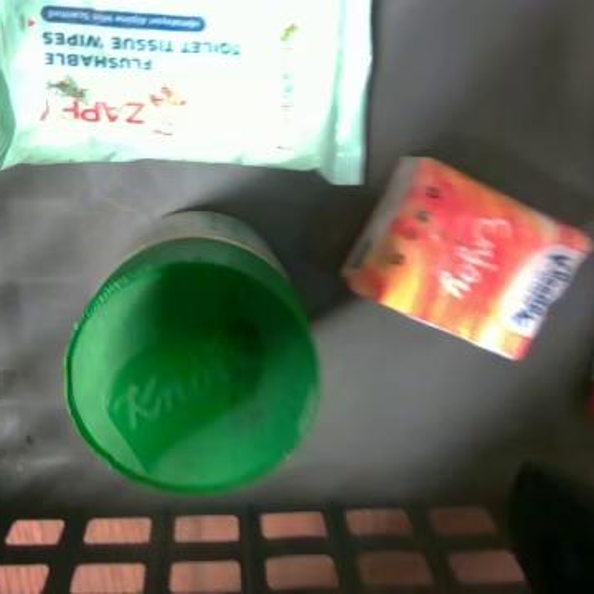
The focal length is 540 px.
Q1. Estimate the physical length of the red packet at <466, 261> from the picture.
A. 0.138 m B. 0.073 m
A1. B.

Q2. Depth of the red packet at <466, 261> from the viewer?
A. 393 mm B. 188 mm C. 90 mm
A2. B.

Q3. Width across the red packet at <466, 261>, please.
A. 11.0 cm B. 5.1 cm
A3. B.

